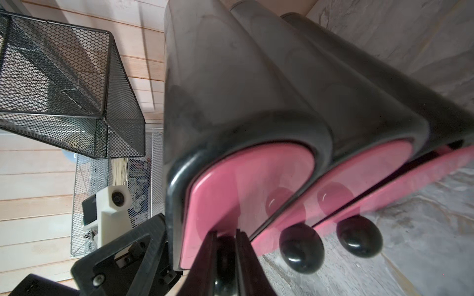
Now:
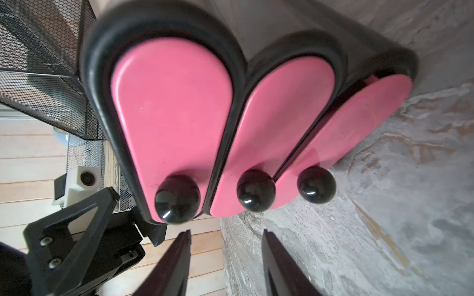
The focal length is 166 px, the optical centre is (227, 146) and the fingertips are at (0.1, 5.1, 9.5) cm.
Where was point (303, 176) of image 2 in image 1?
[345, 226]
